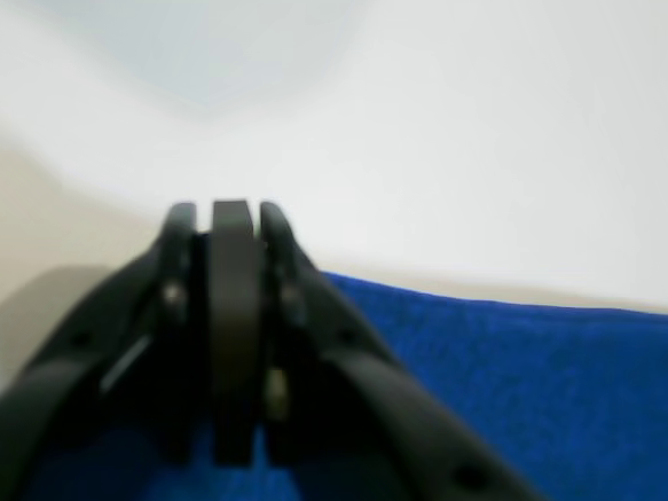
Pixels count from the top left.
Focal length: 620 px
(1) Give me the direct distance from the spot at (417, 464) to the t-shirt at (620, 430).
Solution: 0.156 m
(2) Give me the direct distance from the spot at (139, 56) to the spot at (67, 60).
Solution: 0.020 m
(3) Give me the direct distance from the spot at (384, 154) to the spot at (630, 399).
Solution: 0.103 m
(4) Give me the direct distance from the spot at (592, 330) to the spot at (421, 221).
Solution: 0.060 m
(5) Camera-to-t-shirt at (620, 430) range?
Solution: 0.198 m
